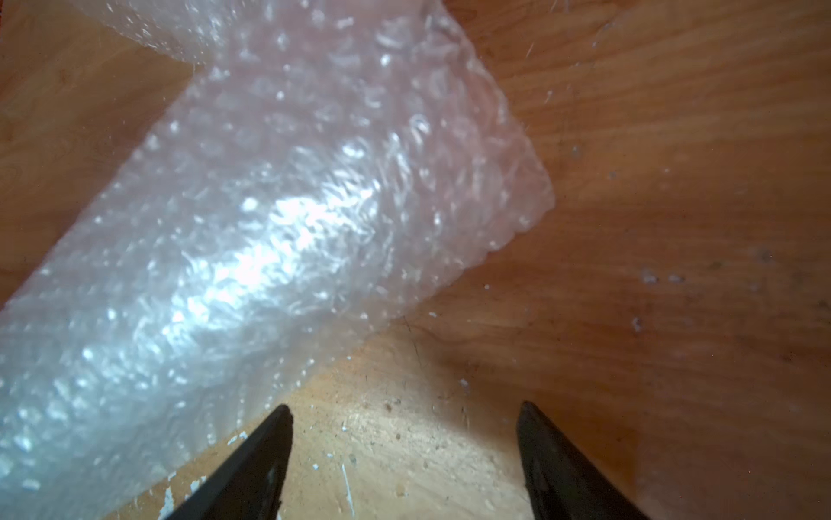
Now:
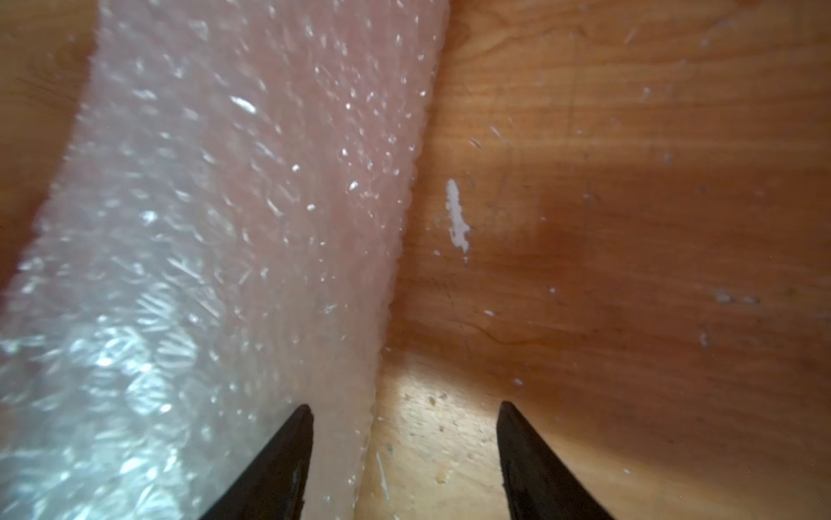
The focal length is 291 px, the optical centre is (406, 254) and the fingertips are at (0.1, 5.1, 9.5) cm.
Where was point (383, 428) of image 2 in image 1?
[346, 438]
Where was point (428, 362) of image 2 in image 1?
[382, 368]
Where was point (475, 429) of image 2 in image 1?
[428, 435]
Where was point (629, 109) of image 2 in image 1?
[537, 112]
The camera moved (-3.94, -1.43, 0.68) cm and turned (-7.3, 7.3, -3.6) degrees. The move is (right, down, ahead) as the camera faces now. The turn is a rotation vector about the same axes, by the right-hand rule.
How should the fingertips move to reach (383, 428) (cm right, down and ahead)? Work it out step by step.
Same point in image 1: (346, 438)
Lens distortion: small
Without the rotation = (346, 438) rotated by (7.3, -7.3, 3.6) degrees = (302, 390)
Parallax in x = 302 - 383 = -81 px
Pixels from centre = 302 - 406 = -104 px
Depth = (focal length * move right - pixels from centre * move ahead) / parallax = (291 * (-3.94) - (-104) * 0.68) / (-81) = (-1146.54 - (-70.72)) / (-81) = -1075.82 / (-81) = 13.3 cm
Right of the camera ~ -1.1 cm
Down from the camera ~ 7.4 cm
From the fingertips = (right, down, depth) - fingertips = (-1.1, 7.4, 13.3) - (0.1, 5.1, 9.5) = (-1.2, 2.3, 3.8) cm
Between the fingers? no
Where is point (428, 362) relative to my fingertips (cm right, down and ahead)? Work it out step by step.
Same point in image 1: (382, 368)
Lens distortion: small
Without the rotation = (382, 368) rotated by (7.3, -7.3, 3.6) degrees = (340, 326)
Parallax in x = 340 - 428 = -88 px
Pixels from centre = 340 - 406 = -66 px
Depth = (focal length * move right - pixels from centre * move ahead) / parallax = (291 * (-3.94) - (-66) * 0.68) / (-88) = (-1146.54 - (-44.88)) / (-88) = -1101.66 / (-88) = 12.5 cm
Right of the camera ~ 0.9 cm
Down from the camera ~ 4.4 cm
From the fingertips = (right, down, depth) - fingertips = (0.9, 4.4, 12.5) - (0.1, 5.1, 9.5) = (0.8, -0.7, 3.0) cm
Between the fingers? no
